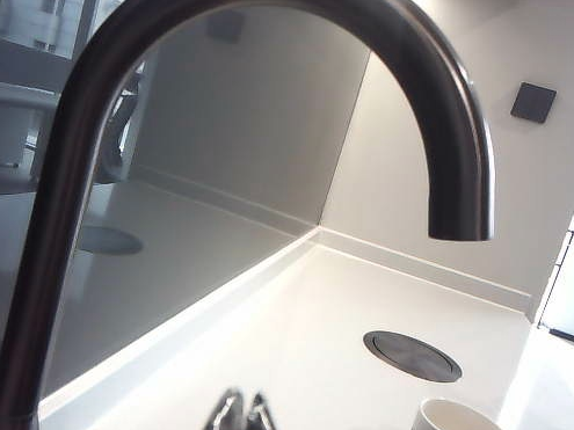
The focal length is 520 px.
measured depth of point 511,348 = 105 cm
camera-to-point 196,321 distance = 70 cm
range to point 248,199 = 82 cm
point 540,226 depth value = 128 cm
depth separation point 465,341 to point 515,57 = 23 cm
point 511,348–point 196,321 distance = 68 cm
